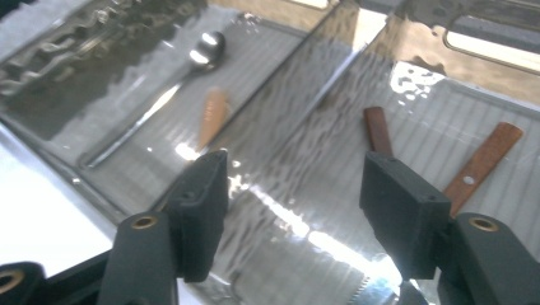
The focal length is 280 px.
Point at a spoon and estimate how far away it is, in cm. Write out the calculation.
Pixel: (206, 54)
Endpoints: (93, 167), (223, 36)
Size in pixels = √((223 − 93)² + (167 − 36)²) = 185 px
Physical size ≈ 17.7 cm
Distance from the camera = focal length × physical size / size in pixels = 280 × 17.7 / 185 = 26.8 cm
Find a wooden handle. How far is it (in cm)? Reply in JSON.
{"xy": [504, 136], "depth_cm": 21.2}
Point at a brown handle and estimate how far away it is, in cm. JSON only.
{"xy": [217, 108], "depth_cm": 24.2}
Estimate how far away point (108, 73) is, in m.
0.28
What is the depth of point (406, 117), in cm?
23.6
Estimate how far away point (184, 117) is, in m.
0.26
